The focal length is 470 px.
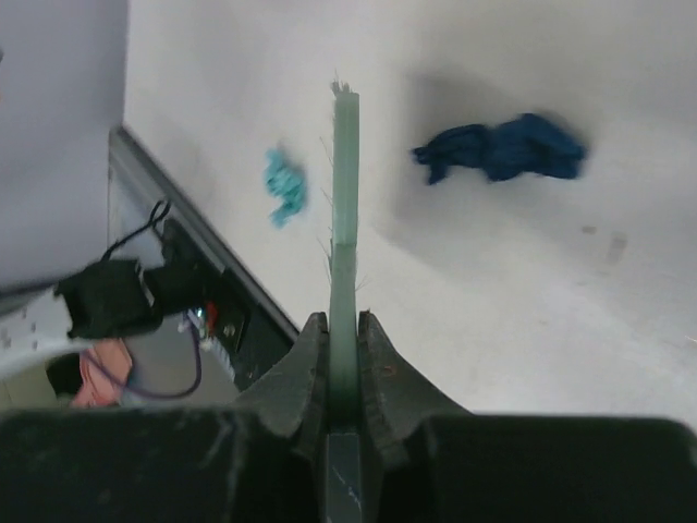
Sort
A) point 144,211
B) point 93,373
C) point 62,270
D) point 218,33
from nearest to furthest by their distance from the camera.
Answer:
point 218,33 < point 144,211 < point 62,270 < point 93,373

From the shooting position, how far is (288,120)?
0.40 m

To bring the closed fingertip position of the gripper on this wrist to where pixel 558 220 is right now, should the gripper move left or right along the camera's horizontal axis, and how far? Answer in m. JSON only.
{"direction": "right", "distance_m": 0.117}

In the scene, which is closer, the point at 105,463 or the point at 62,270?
the point at 105,463

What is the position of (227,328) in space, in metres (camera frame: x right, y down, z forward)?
(-0.143, 0.077, 0.543)

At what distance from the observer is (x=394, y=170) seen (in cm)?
32.8

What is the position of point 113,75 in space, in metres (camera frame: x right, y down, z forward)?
(-0.332, -0.262, 0.655)

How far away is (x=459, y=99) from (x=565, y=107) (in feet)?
0.21

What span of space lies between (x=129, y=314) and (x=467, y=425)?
49.6 cm

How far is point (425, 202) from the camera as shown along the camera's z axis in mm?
315

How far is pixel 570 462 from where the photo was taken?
0.03 meters

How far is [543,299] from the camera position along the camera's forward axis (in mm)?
269

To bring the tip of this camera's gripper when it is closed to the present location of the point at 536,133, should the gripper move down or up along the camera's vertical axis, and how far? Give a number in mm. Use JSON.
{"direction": "up", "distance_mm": 85}

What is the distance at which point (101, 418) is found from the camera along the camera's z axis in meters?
0.03

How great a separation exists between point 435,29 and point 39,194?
2.172 feet

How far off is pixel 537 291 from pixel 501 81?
12.1 cm

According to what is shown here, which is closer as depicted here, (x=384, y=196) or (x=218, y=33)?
(x=384, y=196)

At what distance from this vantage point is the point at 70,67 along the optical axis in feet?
2.02

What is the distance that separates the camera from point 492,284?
0.29m

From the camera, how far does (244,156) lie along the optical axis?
1.500ft

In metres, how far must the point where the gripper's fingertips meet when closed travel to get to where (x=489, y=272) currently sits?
0.17

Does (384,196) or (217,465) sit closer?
(217,465)

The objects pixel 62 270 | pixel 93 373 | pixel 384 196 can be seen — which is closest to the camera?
pixel 384 196

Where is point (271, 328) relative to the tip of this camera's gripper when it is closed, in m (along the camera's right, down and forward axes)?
(-0.079, 0.052, 0.339)

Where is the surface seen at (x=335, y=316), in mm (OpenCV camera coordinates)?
(-4, 14, 123)

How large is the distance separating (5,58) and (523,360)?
0.67 metres

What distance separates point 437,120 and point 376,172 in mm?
62
